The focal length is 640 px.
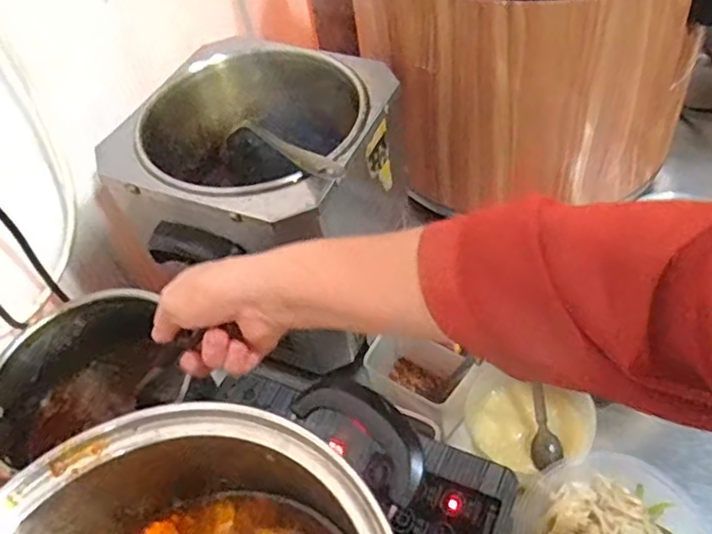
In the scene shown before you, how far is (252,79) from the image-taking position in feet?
2.044

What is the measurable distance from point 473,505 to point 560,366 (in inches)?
9.75

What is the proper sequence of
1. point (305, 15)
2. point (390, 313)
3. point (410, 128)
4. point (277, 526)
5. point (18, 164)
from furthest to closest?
point (305, 15), point (410, 128), point (18, 164), point (277, 526), point (390, 313)

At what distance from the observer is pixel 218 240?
1.718 ft

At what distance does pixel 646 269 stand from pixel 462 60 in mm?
370

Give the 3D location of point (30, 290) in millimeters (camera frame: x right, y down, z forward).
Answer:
(-316, 21, 651)

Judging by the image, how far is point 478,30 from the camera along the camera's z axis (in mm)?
544

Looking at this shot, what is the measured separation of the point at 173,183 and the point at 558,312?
1.098ft

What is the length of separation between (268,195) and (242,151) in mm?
198

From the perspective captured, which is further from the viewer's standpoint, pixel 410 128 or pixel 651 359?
pixel 410 128

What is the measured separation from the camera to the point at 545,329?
29.9cm

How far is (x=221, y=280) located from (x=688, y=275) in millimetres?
263

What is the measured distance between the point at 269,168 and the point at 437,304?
0.388m

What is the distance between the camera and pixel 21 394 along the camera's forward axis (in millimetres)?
625

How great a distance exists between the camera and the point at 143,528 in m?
0.502

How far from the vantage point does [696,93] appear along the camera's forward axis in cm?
83.9

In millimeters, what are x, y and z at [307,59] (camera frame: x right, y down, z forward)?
(-45, -201, 609)

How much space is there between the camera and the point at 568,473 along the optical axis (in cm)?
52.3

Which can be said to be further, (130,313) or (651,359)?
(130,313)

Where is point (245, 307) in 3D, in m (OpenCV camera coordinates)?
(-0.067, 0.024, 0.404)

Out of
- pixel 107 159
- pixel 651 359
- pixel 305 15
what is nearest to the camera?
pixel 651 359

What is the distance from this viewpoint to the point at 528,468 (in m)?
0.573

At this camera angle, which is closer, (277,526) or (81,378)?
(277,526)
